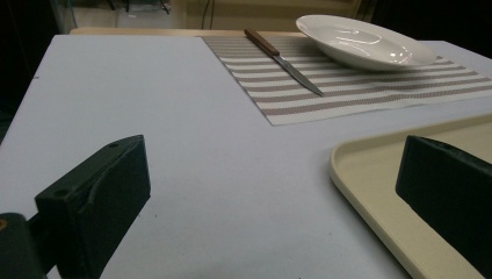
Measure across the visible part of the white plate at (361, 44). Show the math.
Real size ≈ 18.6 cm
Edges: (300, 30), (430, 62)
Size in pixels = √((430 - 300)² + (62 - 30)²) = 134 px
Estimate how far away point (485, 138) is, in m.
0.262
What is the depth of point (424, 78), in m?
0.390
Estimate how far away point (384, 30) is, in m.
0.455
